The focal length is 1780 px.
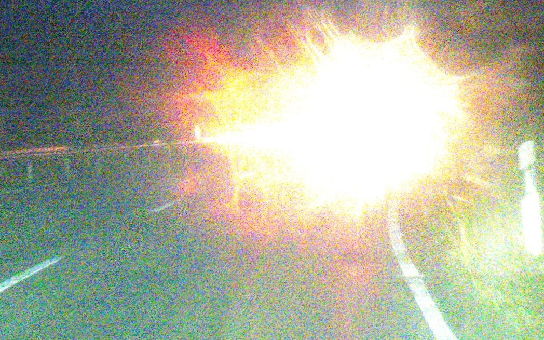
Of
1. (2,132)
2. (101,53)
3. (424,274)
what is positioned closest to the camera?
(424,274)

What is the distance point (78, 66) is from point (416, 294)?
152ft

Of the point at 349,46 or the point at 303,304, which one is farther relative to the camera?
the point at 349,46

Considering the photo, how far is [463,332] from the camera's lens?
12190mm

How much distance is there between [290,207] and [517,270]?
17.2 m

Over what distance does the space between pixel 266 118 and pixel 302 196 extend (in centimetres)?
153

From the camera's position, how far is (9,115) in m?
46.5

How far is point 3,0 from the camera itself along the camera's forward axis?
46615mm

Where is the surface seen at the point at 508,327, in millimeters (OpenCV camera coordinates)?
(1540, 1016, 11589)

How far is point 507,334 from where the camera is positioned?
11.2 m

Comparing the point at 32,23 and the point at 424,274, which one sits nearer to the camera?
the point at 424,274

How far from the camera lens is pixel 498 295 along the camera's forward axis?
1284 cm

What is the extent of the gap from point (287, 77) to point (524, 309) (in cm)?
1947

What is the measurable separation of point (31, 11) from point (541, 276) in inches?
1345

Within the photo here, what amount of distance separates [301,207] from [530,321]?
65.6 feet

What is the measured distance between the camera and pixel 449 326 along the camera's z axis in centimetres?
1243

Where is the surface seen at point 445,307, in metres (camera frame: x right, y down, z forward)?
(1.33, 1.05, 13.70)

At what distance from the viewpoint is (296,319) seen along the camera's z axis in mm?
13077

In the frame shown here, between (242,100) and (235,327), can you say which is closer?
(235,327)

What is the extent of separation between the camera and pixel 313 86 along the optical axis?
102 ft

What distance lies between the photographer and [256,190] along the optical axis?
31424 mm

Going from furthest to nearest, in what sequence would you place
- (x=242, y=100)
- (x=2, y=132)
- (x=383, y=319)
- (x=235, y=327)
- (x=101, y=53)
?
(x=101, y=53) → (x=2, y=132) → (x=242, y=100) → (x=383, y=319) → (x=235, y=327)

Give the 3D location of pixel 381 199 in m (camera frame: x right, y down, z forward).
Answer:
(1.93, 0.51, 31.29)
